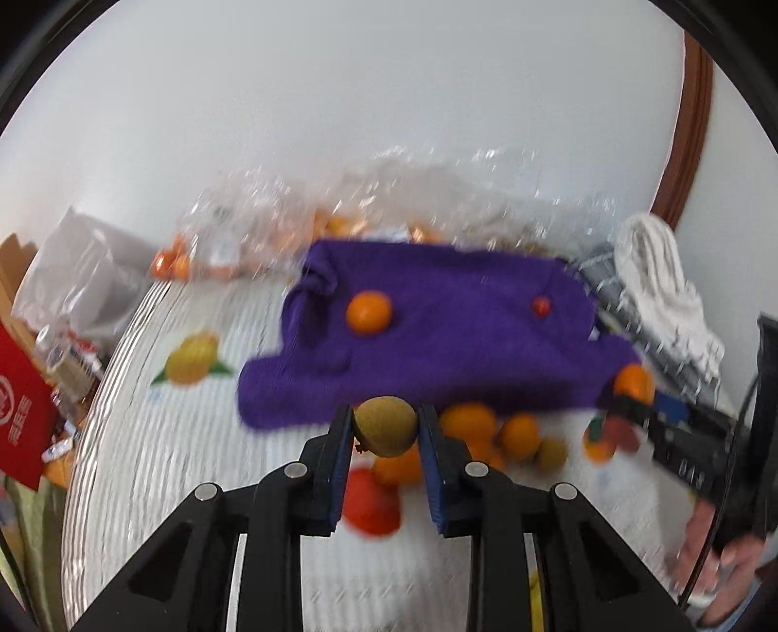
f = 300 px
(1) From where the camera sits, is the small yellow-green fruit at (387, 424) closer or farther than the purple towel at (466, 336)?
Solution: closer
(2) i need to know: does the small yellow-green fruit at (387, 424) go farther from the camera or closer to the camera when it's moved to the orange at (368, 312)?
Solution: farther
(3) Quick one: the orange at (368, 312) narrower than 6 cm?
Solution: yep
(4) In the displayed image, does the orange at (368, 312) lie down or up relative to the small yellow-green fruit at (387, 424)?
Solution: up
